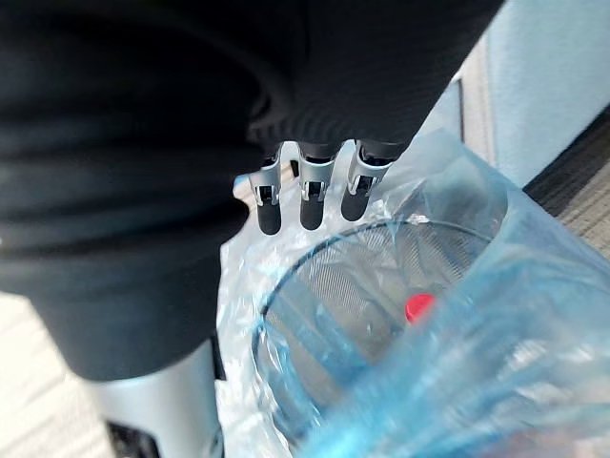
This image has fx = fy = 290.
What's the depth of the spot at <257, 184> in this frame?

Approximately 157mm.

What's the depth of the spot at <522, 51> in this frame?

Approximately 303mm.

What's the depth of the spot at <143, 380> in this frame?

Approximately 60mm.

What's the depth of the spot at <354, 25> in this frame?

Approximately 49mm.

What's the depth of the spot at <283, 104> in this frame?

Approximately 67mm.

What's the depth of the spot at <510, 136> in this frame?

Approximately 380mm.

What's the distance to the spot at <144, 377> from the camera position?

Approximately 60mm.

